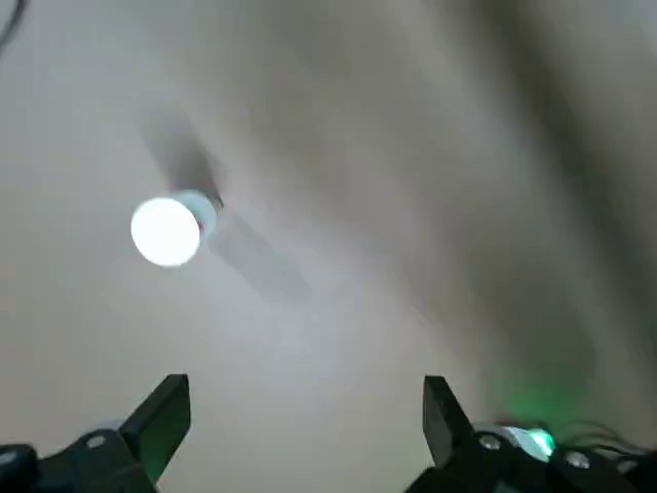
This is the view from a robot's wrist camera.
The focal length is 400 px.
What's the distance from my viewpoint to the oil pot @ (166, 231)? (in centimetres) 36.0 centimetres
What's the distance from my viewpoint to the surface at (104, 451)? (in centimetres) 9.2 centimetres
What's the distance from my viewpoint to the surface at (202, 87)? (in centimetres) 50.2 centimetres
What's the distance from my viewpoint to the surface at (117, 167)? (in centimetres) 50.8 centimetres
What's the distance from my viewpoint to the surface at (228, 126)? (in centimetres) 51.7 centimetres
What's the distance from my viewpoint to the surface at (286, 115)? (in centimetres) 52.4 centimetres
